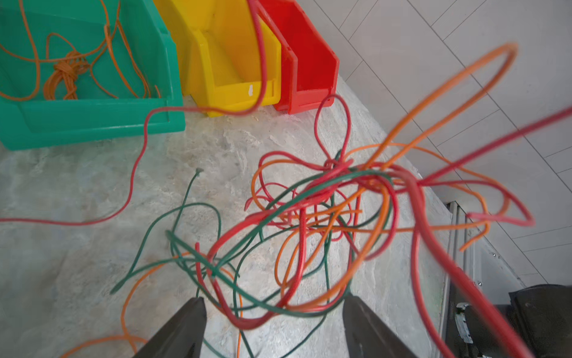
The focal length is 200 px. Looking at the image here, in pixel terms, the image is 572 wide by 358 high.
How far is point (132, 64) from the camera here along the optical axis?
0.744ft

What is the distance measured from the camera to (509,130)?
437 millimetres

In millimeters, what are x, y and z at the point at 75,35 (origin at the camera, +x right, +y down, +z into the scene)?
(-222, -142, 209)

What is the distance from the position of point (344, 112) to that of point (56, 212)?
1.488ft

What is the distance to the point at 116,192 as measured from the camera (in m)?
0.17

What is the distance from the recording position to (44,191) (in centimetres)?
14.4

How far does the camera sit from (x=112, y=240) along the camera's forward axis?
152mm

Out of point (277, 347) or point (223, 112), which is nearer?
point (277, 347)

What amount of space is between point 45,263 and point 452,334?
475mm

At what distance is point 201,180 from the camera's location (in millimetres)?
212

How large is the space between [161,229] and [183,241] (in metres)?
0.02

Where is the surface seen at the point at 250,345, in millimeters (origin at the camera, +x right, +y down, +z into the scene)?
(-31, 135, 169)

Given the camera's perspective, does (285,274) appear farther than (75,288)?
Yes

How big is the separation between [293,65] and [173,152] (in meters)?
0.18

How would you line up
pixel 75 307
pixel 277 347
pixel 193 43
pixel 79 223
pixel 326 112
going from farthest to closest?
pixel 326 112 → pixel 193 43 → pixel 277 347 → pixel 79 223 → pixel 75 307

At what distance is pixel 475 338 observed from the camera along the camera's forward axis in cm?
30.5

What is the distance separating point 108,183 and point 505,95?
0.65 metres

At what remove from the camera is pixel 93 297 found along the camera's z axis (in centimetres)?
13.3

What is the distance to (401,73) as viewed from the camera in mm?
498

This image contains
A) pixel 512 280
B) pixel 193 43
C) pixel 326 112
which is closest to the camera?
pixel 193 43

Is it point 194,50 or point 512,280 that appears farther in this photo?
point 512,280

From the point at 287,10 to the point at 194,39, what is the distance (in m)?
0.23

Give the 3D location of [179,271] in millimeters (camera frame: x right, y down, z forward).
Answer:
(-91, 74, 165)
